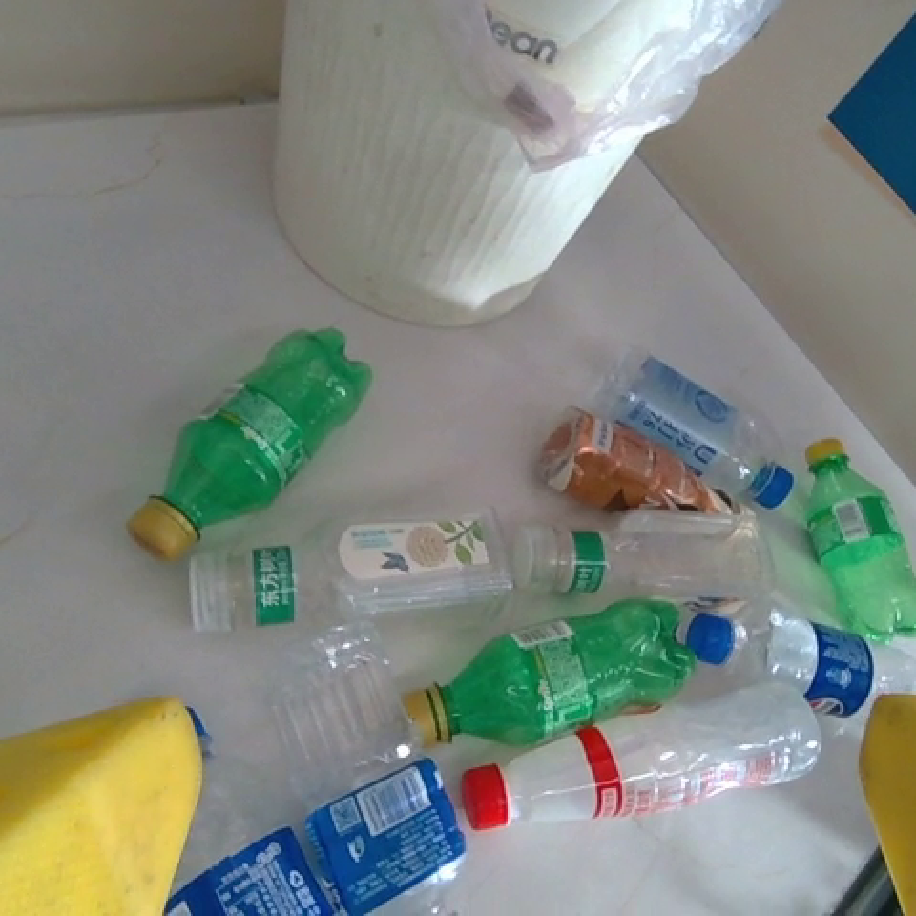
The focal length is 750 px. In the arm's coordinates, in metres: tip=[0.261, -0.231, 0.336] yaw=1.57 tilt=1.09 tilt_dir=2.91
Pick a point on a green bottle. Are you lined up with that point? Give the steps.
Green bottle: pixel (563, 668)
Where the gripper would land if lowered vertically: (270, 891)
Offset right in the picture: about 0.131 m
Offset up in the picture: about 0.104 m
Picture right, in the arm's axes = (cos(yaw), sin(yaw)) = (cos(1.57), sin(1.57)) = (0.001, 1.000)
Picture up, in the arm's axes = (-sin(yaw), cos(yaw)) = (-1.000, 0.001)
Move = offset right * picture right + offset up * picture up = 0.131 * (0.001, 1.000) + 0.104 * (-1.000, 0.001) = (-0.104, 0.131) m
Target = tip + move = (0.261, -0.231) + (-0.104, 0.131) = (0.157, -0.100) m
Distance to move = sqrt((-0.104)^2 + 0.131^2) = 0.167 m
Lined up (within 0.02 m)? 0.167 >= 0.02, so no
